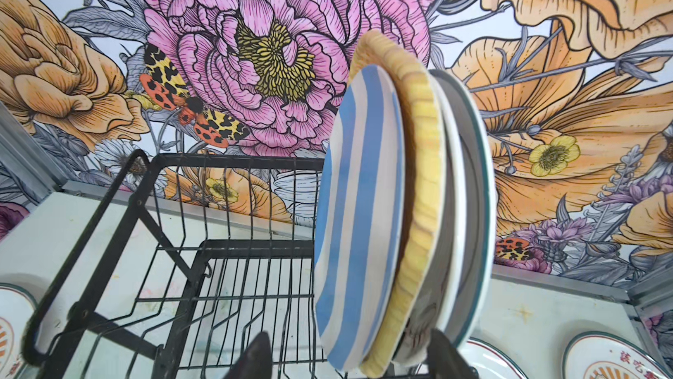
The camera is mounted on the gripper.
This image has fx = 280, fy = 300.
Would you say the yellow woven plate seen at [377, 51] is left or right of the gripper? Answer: The yellow woven plate seen at [377, 51]? right.
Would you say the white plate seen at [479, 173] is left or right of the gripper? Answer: The white plate seen at [479, 173]? right.
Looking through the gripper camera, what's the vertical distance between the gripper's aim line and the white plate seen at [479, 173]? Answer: That's 3.5 centimetres up, gripper frame.
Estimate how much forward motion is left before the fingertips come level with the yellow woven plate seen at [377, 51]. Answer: Roughly 12.3 centimetres.
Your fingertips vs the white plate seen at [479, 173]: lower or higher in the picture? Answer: In the picture, the fingertips appear lower than the white plate seen at [479, 173].
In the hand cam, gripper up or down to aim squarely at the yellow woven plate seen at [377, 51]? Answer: Go up to aim at the yellow woven plate seen at [377, 51].
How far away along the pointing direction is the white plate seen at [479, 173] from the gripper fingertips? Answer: The white plate seen at [479, 173] is 5.5 centimetres ahead.
